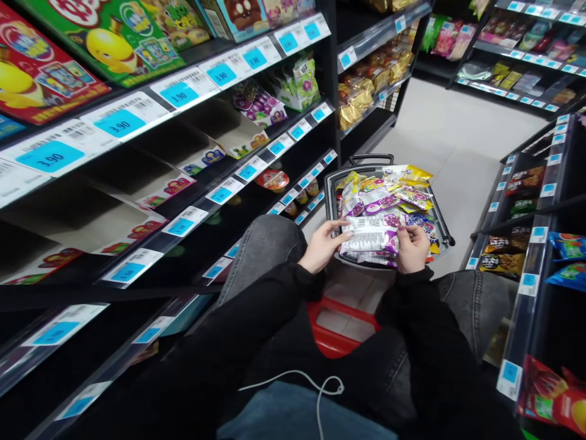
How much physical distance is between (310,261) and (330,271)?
65.7 centimetres

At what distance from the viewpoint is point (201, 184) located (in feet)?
1.671

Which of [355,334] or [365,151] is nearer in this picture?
[355,334]

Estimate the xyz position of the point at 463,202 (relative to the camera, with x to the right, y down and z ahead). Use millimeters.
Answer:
(1013, -142, 939)

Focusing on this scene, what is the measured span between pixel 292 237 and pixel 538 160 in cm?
156.5

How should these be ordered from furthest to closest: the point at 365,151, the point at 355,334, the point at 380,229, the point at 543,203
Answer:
the point at 365,151
the point at 355,334
the point at 543,203
the point at 380,229

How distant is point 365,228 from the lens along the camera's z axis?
331 millimetres

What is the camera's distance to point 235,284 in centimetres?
38.4

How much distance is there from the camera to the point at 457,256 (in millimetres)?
808

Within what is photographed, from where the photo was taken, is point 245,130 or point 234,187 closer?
point 234,187

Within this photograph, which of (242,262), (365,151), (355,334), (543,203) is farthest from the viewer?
(365,151)

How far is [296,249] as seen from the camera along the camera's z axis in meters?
0.440

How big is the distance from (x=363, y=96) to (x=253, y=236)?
2.416 feet

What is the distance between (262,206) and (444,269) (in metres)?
0.858

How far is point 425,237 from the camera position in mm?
287

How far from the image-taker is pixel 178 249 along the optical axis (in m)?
0.709

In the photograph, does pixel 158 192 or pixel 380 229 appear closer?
pixel 380 229

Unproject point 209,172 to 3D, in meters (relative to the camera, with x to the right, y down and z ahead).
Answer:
(-0.173, -0.141, 0.522)

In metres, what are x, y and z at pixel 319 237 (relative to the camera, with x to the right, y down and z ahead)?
(0.047, 0.042, 0.353)

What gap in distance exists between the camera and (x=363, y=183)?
65.5 cm

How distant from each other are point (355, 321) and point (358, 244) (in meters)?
0.724

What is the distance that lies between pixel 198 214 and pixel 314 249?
0.942ft

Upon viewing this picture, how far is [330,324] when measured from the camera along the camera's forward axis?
2.628 ft
